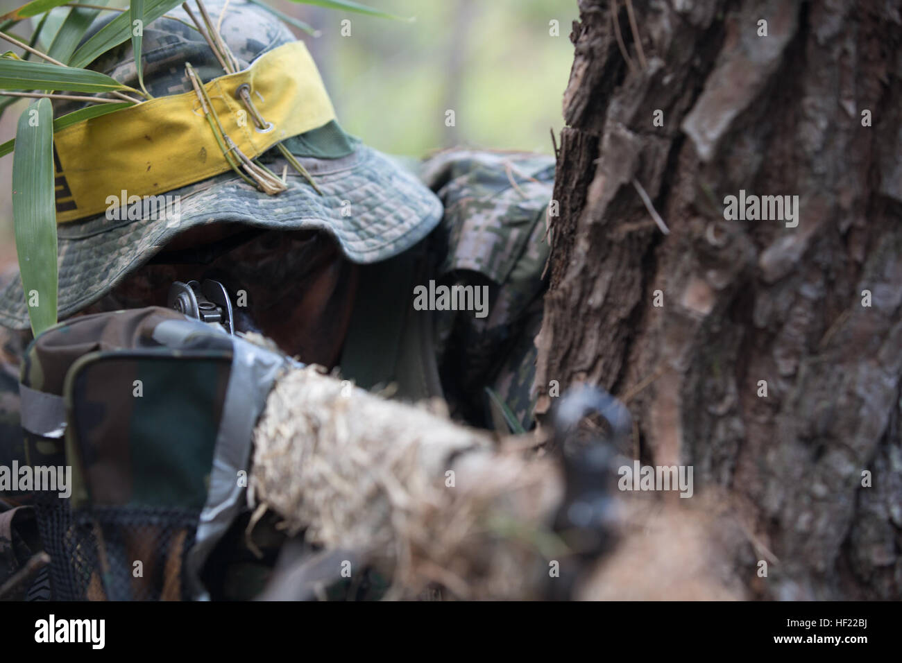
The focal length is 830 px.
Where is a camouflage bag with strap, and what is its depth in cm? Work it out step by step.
Location: (143, 447)
Edge pixels: (118, 599), (162, 309)
Span in the image = √((162 − 118)² + (599 − 309)²) = 293 px
Physical span ≈ 15.9 cm
Distance = focal length × physical span / span in the image = 830 × 15.9 / 293 = 45.0 cm
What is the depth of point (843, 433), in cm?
43.3
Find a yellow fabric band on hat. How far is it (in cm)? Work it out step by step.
Location: (186, 134)
Edge pixels: (56, 185), (321, 80)
Span in the image = √((321 − 56)² + (185 − 80)²) = 285 px
Physical span ≈ 22.0 cm
Distance = focal length × physical span / span in the image = 830 × 22.0 / 285 = 64.1 cm
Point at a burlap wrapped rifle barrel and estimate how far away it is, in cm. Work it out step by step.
Location: (405, 489)
Edge pixels: (256, 426), (562, 551)
Span in the image = √((562 − 256)² + (551 − 426)²) = 331 px
Physical span ≈ 15.0 cm
Distance = focal length × physical span / span in the image = 830 × 15.0 / 331 = 37.6 cm
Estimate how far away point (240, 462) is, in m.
0.447
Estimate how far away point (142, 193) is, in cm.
64.3
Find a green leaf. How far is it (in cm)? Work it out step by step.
Location: (36, 213)
Edge pixels: (35, 102), (39, 332)
Span in the image = √((39 − 35)² + (332 − 102)²) = 230 px
Physical span ≈ 15.7 cm
Distance = focal length × physical span / span in the image = 830 × 15.7 / 230 = 56.7 cm
